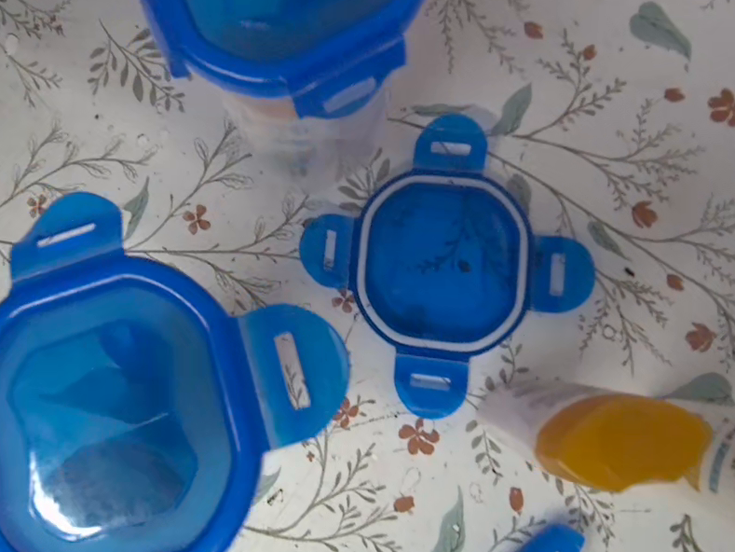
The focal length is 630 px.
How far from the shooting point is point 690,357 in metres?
0.311

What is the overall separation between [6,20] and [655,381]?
1.222 feet

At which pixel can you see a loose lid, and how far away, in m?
(445, 276), 0.309 m

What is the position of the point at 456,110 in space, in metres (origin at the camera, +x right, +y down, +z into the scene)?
(0.041, -0.076, 0.320)

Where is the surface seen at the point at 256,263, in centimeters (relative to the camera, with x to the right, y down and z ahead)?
(-5.8, -0.6, 30.8)

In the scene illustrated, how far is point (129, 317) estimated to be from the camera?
157mm

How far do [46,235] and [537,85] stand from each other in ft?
0.805

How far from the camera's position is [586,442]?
18.5 centimetres

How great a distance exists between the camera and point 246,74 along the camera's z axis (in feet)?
0.547

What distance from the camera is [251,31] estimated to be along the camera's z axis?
0.168 meters

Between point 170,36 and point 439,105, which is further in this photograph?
point 439,105

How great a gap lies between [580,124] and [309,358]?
213mm

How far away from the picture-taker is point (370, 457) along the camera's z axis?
29.9 cm

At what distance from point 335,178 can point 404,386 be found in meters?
0.098

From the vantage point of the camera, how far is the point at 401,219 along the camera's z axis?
0.310 meters

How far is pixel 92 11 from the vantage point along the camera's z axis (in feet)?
1.052

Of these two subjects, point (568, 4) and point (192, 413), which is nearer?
point (192, 413)

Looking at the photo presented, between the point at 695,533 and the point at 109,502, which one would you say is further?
the point at 695,533
